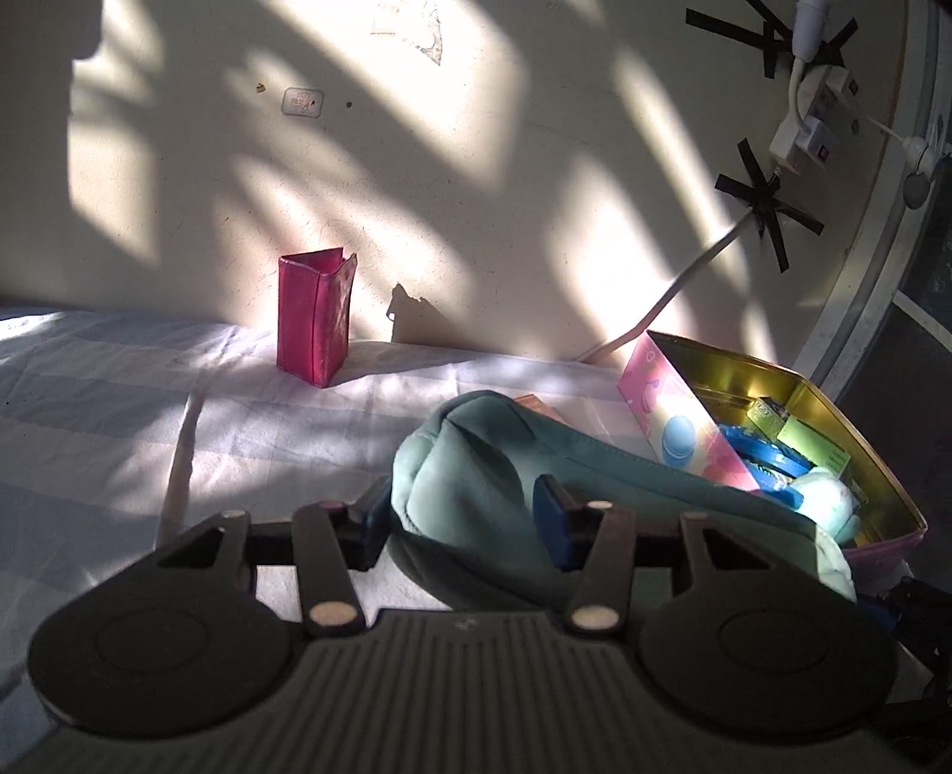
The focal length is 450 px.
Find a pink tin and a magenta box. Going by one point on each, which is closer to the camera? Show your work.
Pink tin: pixel (829, 410), depth: about 44.2 cm
Magenta box: pixel (311, 316), depth: about 31.6 cm
Depths: 31.6 < 44.2
Closer: magenta box
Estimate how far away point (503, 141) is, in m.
0.344
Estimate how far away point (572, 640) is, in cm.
5.6
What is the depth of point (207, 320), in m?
0.388
